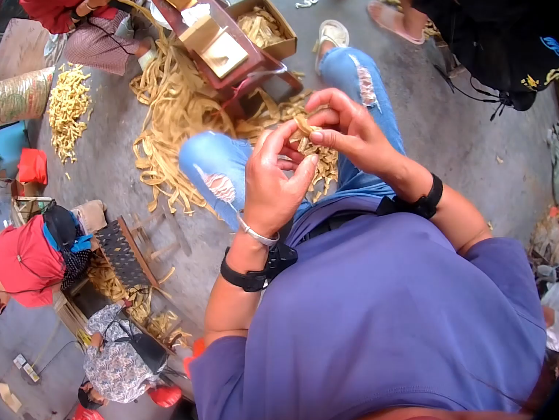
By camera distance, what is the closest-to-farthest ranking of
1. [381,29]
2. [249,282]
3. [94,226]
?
[249,282], [381,29], [94,226]

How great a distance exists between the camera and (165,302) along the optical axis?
1288 mm

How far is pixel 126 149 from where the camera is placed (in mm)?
947

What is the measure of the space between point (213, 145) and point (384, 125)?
31.5cm

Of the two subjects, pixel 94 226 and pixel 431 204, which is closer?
pixel 431 204

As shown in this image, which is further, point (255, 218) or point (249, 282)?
point (249, 282)

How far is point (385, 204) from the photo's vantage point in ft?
1.032

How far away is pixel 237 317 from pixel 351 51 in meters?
0.469

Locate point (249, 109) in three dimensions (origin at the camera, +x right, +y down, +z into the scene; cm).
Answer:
(-10.4, -37.0, 76.4)

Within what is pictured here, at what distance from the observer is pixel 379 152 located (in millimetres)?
233

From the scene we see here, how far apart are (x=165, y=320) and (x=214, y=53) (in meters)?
1.607

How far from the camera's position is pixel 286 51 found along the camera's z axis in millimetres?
537

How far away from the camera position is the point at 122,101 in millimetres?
877

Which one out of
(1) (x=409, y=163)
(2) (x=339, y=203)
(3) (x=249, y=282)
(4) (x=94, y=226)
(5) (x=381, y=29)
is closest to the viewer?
(1) (x=409, y=163)

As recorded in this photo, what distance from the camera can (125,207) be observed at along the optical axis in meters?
1.064

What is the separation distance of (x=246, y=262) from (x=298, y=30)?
0.889m

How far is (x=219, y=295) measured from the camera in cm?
29.5

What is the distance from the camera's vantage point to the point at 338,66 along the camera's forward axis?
1.087 ft

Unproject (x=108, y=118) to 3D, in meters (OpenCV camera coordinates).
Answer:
(-0.953, -0.522, 0.920)

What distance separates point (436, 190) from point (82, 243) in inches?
53.55

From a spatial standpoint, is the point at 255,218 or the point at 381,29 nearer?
the point at 255,218

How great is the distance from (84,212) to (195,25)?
112.3 centimetres

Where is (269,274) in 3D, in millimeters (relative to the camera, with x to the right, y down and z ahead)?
(-13, 89, 304)
